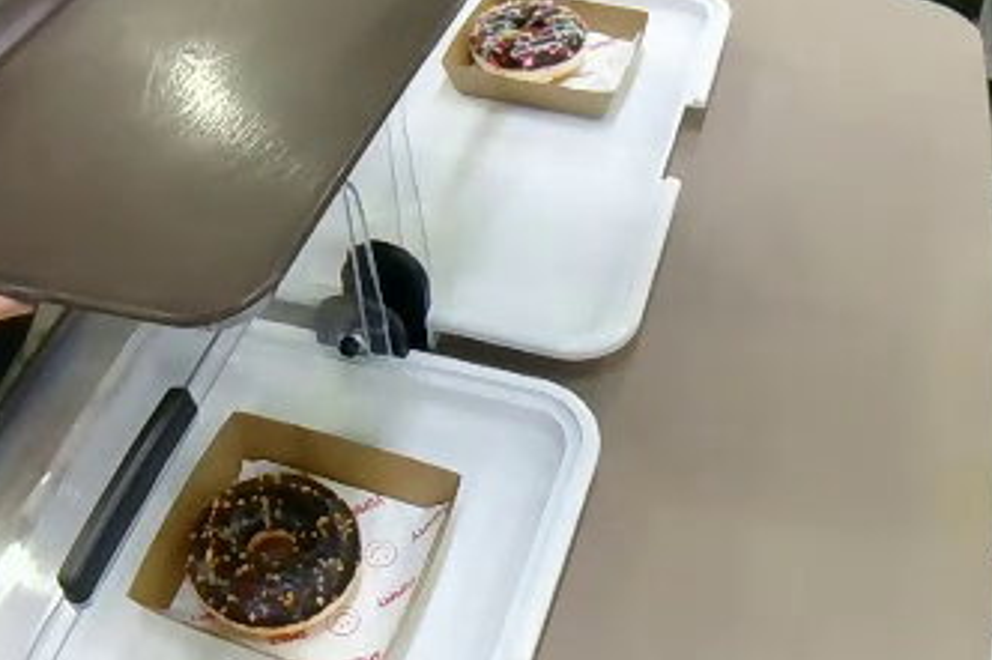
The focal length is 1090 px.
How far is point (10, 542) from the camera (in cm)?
58.0
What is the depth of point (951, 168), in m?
0.79
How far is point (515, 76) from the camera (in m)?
0.80
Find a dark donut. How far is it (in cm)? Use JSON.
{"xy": [527, 34], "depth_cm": 82.3}
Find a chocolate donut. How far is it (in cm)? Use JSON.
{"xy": [276, 545], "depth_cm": 55.7}
